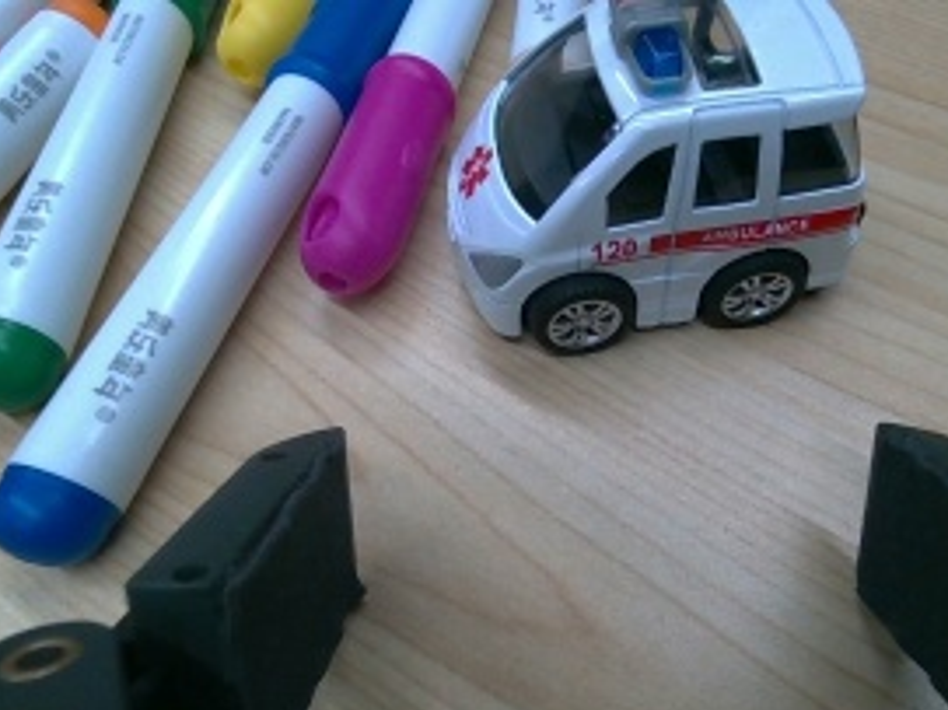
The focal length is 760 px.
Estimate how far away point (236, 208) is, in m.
0.121
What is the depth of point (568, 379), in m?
0.122
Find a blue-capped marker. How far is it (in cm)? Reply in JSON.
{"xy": [96, 438], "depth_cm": 10.1}
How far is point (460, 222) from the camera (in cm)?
11.6
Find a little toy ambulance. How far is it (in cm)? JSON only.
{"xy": [655, 176], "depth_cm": 10.3}
